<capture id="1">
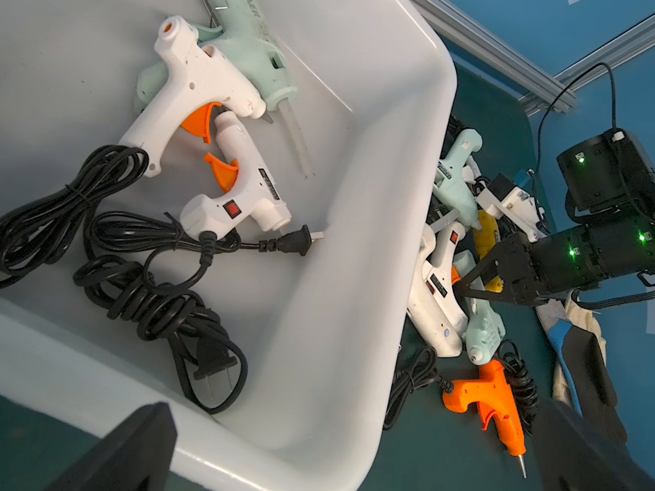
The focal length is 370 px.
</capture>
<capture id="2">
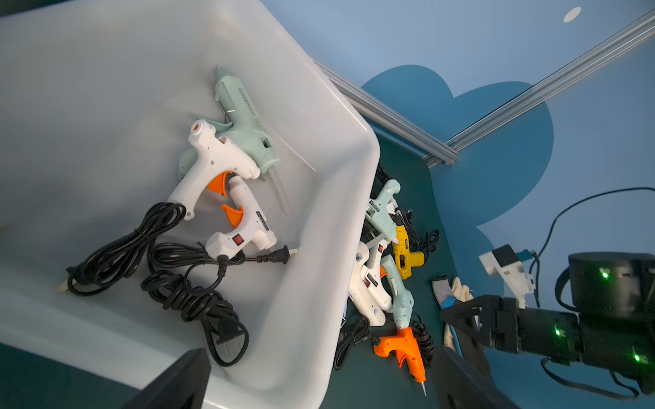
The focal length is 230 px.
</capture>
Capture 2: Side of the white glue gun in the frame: left.
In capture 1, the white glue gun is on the left.
